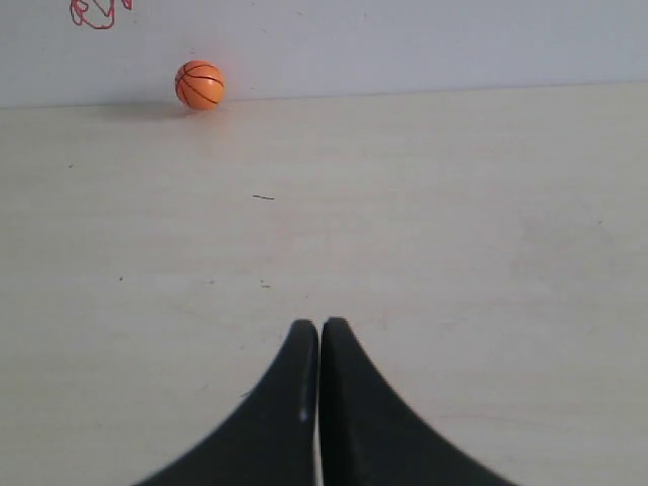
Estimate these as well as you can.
**which is deeper the spot at (599, 134) or the spot at (85, 243)**
the spot at (599, 134)

**Depth of the spot at (464, 360) from the viewer?**
12.1 inches

**How far is the spot at (303, 64) from where the picture was taken?**
25.3 inches

**Which is further into the scene, the spot at (577, 84) or the spot at (358, 176)?**
the spot at (577, 84)

**Give the depth of the spot at (68, 61) relative to the camera.**
26.4 inches

